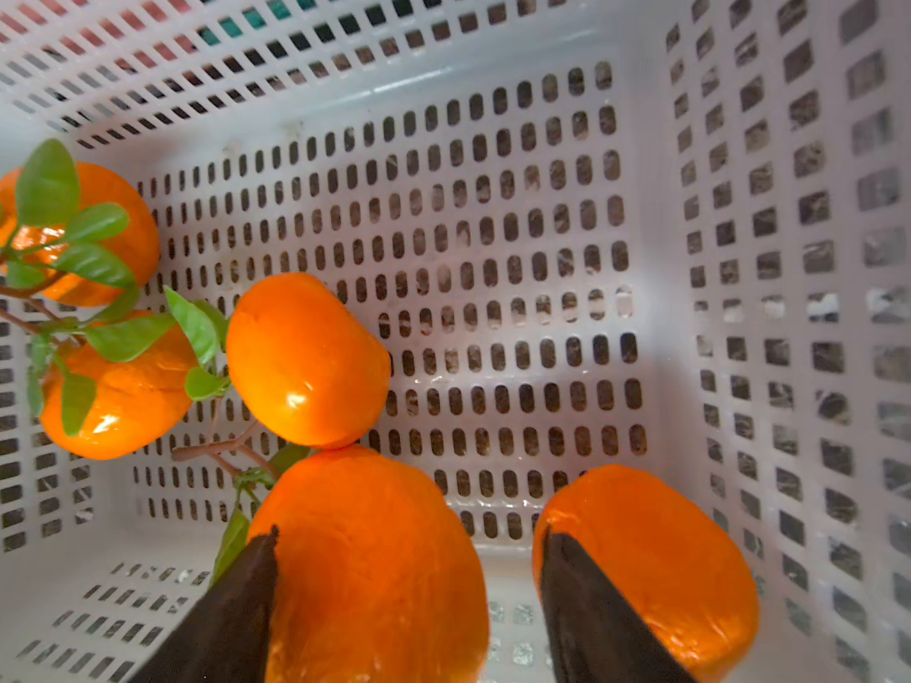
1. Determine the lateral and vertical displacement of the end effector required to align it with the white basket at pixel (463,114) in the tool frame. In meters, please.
right 0.021 m and up 0.076 m
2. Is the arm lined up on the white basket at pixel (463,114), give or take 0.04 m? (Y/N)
N
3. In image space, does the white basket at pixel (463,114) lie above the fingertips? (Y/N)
Y
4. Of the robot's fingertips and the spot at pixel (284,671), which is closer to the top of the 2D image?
the robot's fingertips
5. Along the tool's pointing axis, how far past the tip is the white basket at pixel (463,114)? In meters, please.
approx. 0.129 m
